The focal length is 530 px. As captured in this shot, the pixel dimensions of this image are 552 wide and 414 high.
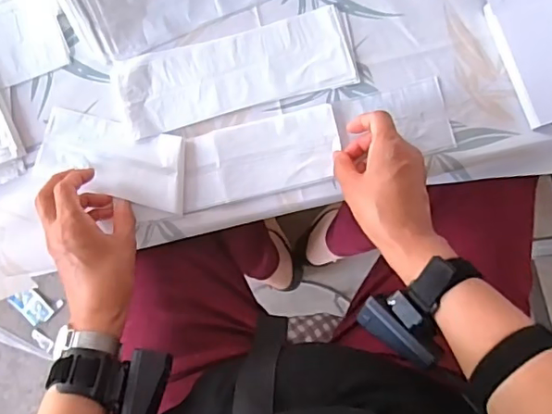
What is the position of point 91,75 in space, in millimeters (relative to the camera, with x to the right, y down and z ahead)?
(-204, -145, 565)

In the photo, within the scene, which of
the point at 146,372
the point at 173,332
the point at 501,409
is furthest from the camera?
the point at 173,332

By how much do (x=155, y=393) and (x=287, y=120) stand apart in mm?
294

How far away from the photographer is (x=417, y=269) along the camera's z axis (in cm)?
43.8

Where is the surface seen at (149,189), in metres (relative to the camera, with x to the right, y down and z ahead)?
(-0.133, -0.019, 0.549)

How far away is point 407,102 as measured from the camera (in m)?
0.570

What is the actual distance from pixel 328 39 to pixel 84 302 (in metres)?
0.363

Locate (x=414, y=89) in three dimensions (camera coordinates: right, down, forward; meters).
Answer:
(0.148, -0.127, 0.572)

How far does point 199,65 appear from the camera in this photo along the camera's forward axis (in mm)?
565

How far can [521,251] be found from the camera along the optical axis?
594 millimetres

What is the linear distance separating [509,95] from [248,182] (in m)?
0.293

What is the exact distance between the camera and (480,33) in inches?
22.70

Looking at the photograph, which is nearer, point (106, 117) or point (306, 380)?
point (306, 380)

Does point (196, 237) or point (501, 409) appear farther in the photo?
point (196, 237)

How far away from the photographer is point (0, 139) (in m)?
0.548

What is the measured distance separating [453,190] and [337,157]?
156 millimetres

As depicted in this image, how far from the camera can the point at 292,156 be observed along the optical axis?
1.849ft

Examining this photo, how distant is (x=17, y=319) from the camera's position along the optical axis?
1067 mm

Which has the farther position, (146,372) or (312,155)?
(312,155)

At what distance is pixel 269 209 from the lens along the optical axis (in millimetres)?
562

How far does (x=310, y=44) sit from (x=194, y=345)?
0.340m

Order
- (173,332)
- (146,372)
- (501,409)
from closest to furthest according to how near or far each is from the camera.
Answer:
(501,409) < (146,372) < (173,332)

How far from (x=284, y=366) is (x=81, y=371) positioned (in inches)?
6.50
